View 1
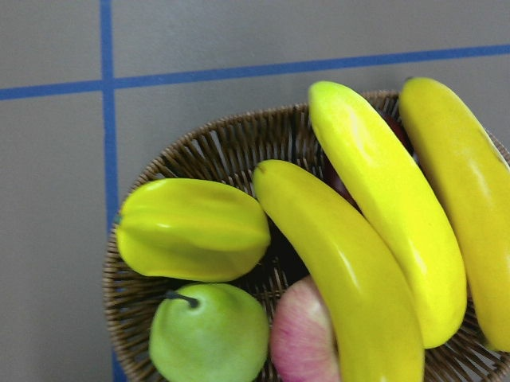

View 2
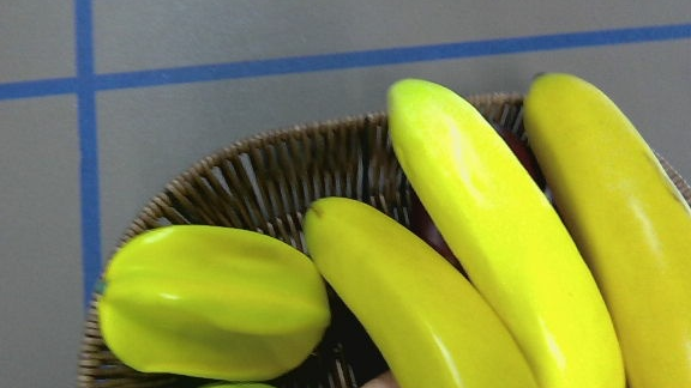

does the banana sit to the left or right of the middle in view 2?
Right
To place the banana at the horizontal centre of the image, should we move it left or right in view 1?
Left
